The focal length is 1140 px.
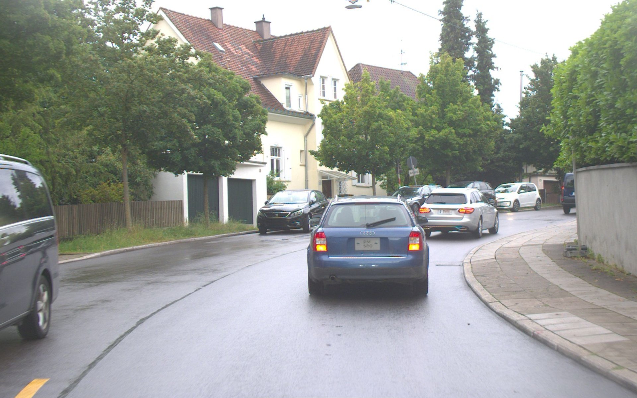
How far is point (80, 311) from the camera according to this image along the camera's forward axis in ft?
48.5

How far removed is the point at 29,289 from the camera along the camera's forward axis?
35.2ft

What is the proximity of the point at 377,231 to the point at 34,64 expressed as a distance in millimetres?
9944

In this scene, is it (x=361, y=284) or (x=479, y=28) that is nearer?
(x=361, y=284)

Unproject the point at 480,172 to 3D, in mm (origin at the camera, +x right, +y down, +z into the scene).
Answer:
(9657, -1310, 66713)

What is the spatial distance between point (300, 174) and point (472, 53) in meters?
17.1

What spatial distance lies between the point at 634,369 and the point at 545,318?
3.60 metres

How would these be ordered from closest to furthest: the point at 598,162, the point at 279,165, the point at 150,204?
the point at 598,162, the point at 150,204, the point at 279,165

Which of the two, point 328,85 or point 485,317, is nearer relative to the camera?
point 485,317

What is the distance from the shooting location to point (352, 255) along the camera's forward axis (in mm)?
15217

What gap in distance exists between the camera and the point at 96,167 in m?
38.2

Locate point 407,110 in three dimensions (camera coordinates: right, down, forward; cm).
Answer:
(414, -380, 5141)

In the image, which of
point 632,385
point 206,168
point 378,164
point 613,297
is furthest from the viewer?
point 378,164

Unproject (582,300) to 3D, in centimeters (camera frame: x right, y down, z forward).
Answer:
(349, 138, 1494)

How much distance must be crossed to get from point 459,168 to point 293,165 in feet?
28.3

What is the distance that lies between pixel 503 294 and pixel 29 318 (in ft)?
24.4

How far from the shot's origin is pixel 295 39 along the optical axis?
6043 cm

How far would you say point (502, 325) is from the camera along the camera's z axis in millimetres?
13197

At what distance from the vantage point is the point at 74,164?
3806 centimetres

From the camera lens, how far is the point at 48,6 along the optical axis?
20731 mm

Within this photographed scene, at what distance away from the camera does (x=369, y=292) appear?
50.0 feet

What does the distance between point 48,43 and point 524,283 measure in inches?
378

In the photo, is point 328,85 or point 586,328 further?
point 328,85
